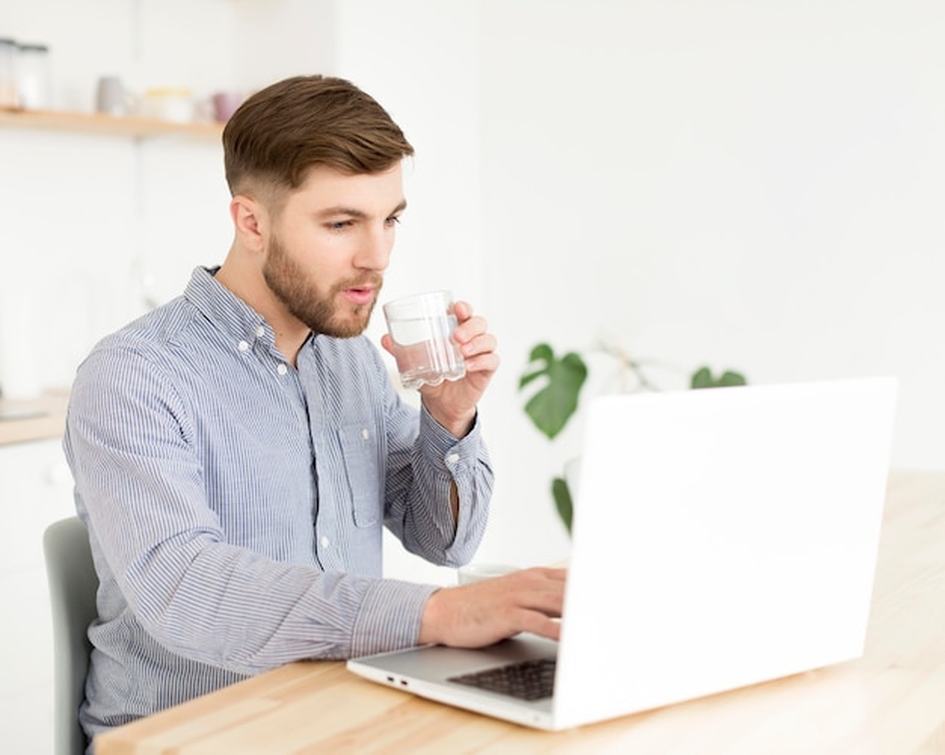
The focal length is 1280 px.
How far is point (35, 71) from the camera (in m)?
3.180
